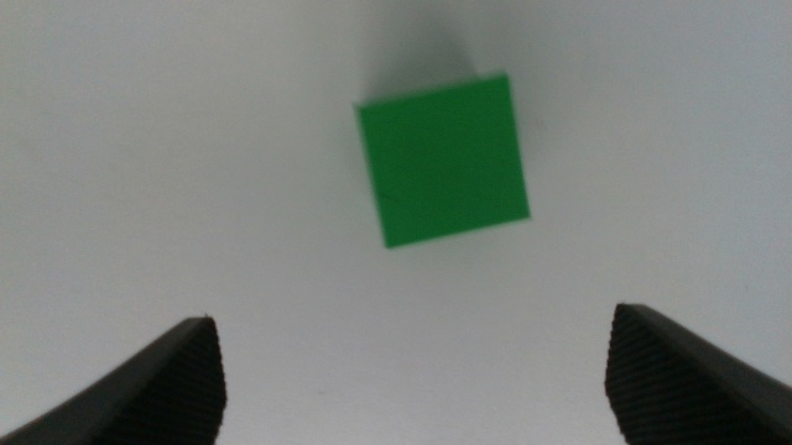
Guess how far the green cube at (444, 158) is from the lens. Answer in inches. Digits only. 6.8
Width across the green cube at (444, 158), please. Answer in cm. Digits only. 4.6
